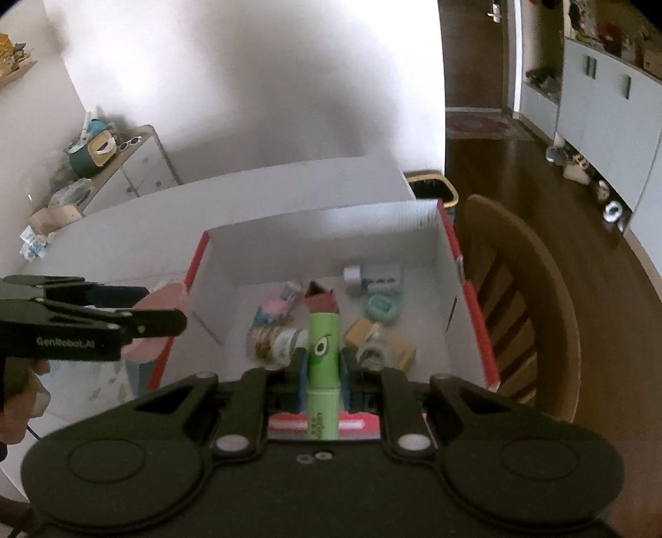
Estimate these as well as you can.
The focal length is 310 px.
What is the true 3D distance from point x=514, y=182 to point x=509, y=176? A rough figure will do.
5 centimetres
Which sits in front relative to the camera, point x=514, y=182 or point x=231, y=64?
point x=231, y=64
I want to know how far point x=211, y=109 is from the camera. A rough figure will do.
95 centimetres
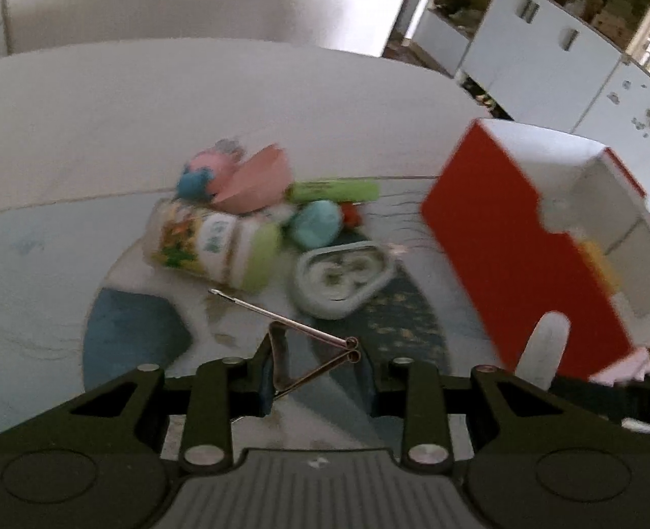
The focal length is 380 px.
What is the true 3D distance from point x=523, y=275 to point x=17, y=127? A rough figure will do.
46 centimetres
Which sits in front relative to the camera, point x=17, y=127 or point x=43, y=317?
point x=43, y=317
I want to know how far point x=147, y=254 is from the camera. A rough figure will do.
23 centimetres
